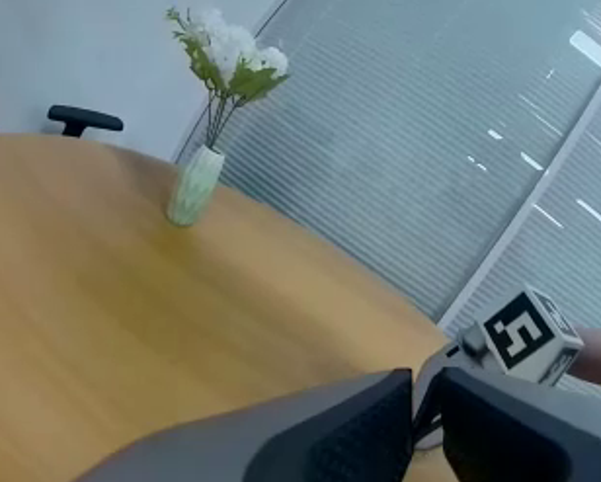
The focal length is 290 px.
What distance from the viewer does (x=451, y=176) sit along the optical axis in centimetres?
77.0

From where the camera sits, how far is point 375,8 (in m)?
0.814

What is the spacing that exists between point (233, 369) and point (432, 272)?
2.259ft

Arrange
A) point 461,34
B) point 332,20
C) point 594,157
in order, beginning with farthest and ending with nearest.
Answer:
point 332,20 > point 461,34 > point 594,157

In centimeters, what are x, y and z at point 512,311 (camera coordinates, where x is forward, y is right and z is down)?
(21.2, 18.2, 6.7)

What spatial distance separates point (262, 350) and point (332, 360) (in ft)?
0.335

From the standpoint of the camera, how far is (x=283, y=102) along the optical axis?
3.158ft

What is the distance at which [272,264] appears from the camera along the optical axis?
561mm

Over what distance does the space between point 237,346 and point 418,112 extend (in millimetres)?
794

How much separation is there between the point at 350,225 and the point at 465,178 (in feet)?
1.253

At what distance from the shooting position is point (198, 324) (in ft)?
1.115

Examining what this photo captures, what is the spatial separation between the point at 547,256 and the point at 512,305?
2.275ft

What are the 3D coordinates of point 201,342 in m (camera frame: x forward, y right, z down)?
(0.321, -0.107, 0.104)

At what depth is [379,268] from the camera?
2.895 ft

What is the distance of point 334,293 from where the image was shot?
588 mm

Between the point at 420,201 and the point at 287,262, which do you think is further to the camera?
the point at 420,201

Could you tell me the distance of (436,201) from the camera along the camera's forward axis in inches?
31.36

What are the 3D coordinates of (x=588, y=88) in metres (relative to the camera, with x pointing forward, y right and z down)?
(0.551, 0.848, -0.503)

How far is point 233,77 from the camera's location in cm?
35.7

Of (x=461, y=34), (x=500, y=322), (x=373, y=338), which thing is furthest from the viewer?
(x=461, y=34)

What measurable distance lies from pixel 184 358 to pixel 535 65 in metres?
1.095

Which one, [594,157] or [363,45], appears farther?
[363,45]

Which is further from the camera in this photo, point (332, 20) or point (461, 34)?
point (332, 20)
